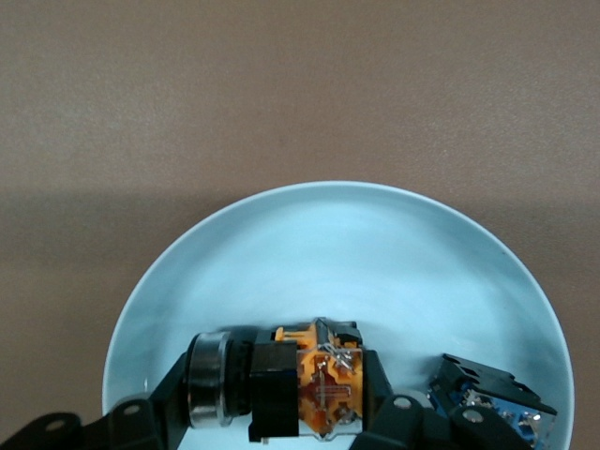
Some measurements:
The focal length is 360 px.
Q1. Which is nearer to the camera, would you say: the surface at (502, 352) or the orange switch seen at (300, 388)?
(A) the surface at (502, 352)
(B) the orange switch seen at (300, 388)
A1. B

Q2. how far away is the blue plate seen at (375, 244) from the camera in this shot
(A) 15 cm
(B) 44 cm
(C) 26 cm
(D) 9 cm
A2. A

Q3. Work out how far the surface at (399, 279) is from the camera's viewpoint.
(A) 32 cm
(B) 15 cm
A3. B

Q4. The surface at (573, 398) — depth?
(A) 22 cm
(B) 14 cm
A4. B

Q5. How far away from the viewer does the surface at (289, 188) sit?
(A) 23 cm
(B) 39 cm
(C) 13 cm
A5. C

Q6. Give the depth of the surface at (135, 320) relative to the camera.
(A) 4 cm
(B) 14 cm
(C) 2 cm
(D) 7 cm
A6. B

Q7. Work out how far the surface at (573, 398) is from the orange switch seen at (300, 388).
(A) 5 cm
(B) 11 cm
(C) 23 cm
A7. B

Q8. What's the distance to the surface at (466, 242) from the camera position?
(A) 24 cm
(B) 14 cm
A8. B

